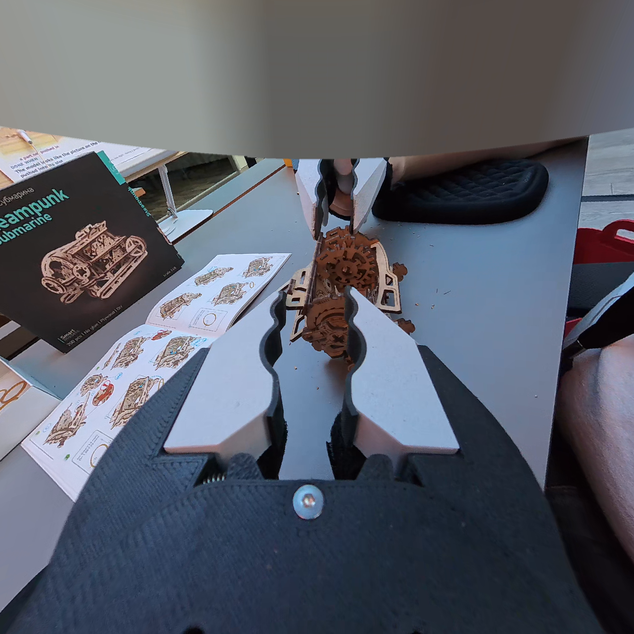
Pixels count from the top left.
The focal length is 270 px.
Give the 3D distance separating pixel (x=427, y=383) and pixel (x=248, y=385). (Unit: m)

roughly 0.054 metres

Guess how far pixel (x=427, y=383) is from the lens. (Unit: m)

Depth: 0.079 metres.

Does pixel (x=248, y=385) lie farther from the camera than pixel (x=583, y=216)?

nope

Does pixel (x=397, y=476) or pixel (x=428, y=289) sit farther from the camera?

Pixel (x=428, y=289) is further away.

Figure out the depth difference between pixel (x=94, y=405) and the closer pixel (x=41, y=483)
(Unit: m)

0.037 metres behind.

